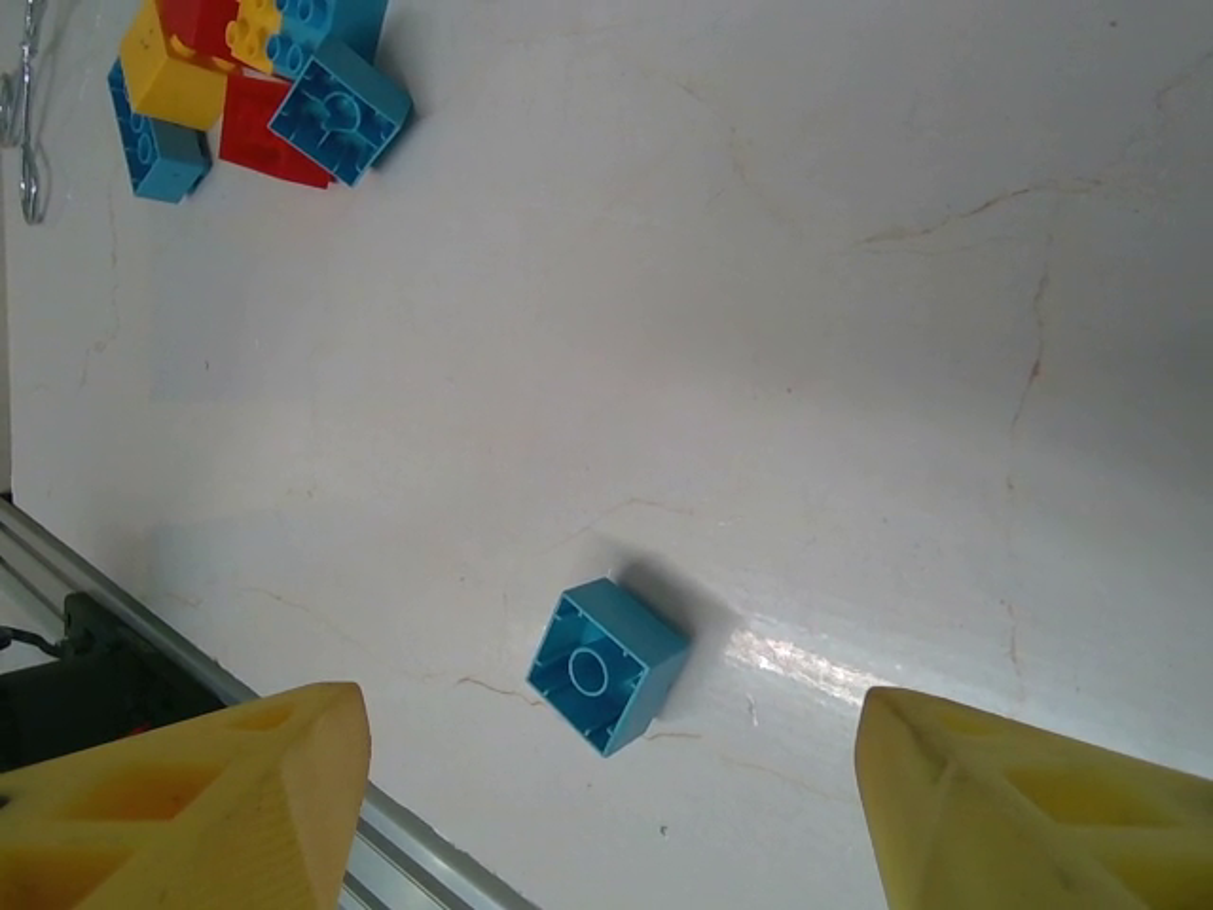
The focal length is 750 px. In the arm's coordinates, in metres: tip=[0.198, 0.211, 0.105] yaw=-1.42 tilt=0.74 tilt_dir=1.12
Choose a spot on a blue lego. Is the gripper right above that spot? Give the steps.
Blue lego: at (609, 662)
Where the gripper would land: (863, 580)
Gap right in the picture ≈ -0.058 m
Gap up in the picture ≈ -0.027 m
Picture right, in the arm's axes = (cos(yaw), sin(yaw)) = (cos(-1.42), sin(-1.42)) = (0.150, -0.989)
Picture up, in the arm's axes = (-sin(yaw), cos(yaw)) = (0.989, 0.150)
Move = gap right × picture right + gap up × picture up = -0.058 × (0.150, -0.989) + (-0.027) × (0.989, 0.150) = (-0.035, 0.053) m
Target = tip + move = (0.198, 0.211) + (-0.035, 0.053) = (0.163, 0.264) m
Distance to move = √((-0.035)² + 0.053²) = 0.064 m
Lined up (within 0.02 m)? 0.064 ≥ 0.02, so no
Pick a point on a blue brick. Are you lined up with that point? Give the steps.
Blue brick: at (343, 112)
Where the gripper would land: (863, 580)
Gap right in the picture ≈ -0.172 m
Gap up in the picture ≈ 0.136 m
Picture right, in the arm's axes = (cos(yaw), sin(yaw)) = (cos(-1.42), sin(-1.42)) = (0.150, -0.989)
Picture up, in the arm's axes = (-sin(yaw), cos(yaw)) = (0.989, 0.150)
Move = gap right × picture right + gap up × picture up = -0.172 × (0.150, -0.989) + 0.136 × (0.989, 0.150) = (0.109, 0.191) m
Target = tip + move = (0.198, 0.211) + (0.109, 0.191) = (0.307, 0.402) m
Distance to move = √(0.109² + 0.191²) = 0.220 m
Lined up (within 0.02 m)? 0.220 ≥ 0.02, so no
